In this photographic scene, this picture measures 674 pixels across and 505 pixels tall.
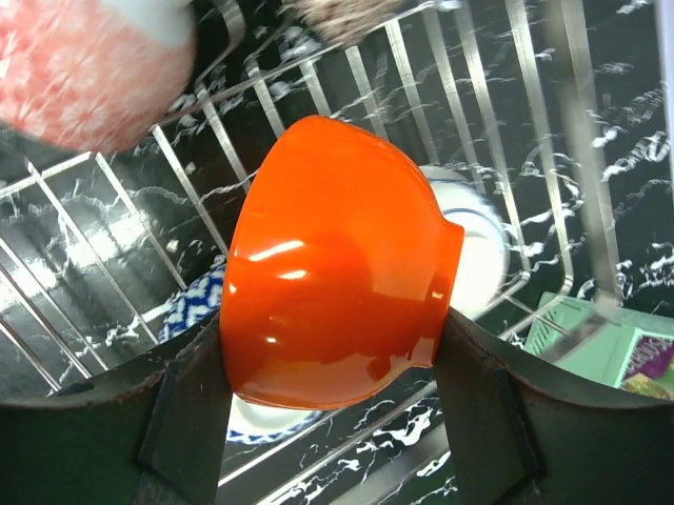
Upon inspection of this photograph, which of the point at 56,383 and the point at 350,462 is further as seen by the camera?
the point at 350,462

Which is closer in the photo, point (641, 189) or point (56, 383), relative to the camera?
point (56, 383)

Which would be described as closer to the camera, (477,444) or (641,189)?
(477,444)

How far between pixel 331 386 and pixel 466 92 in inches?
10.28

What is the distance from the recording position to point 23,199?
0.222m

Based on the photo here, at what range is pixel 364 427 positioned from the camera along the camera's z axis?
0.347 metres

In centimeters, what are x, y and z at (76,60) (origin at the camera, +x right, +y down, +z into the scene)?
(-8.0, -6.0, 12.4)

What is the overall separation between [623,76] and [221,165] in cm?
35.3

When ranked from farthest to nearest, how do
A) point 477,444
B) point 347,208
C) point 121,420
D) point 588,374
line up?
point 588,374 > point 347,208 > point 477,444 > point 121,420

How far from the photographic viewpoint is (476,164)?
323 millimetres

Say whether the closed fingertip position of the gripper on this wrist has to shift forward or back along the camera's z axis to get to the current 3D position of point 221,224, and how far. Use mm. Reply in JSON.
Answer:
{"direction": "forward", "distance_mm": 114}

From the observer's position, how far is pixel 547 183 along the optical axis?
0.355 m

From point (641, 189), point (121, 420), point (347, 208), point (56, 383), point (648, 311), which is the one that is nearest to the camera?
point (121, 420)

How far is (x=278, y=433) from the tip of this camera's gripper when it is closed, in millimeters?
115

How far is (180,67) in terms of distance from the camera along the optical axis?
159mm

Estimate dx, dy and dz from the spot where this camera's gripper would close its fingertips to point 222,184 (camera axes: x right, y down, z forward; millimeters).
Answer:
(-72, -65, 108)

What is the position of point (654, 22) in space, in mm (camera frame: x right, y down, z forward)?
(272, -204, 355)

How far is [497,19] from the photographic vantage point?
299mm

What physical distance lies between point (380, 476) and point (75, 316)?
0.281m

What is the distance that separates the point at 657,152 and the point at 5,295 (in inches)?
21.22

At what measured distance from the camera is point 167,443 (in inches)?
3.12

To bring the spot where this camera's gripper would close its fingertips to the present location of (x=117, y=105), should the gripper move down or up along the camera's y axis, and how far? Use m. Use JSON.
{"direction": "up", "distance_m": 0.072}

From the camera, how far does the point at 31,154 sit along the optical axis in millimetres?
218

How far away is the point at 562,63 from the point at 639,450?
0.365m

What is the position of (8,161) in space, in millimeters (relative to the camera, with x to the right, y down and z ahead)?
(-175, -50, 215)

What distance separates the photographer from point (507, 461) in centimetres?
7.7

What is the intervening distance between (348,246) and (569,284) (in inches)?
14.23
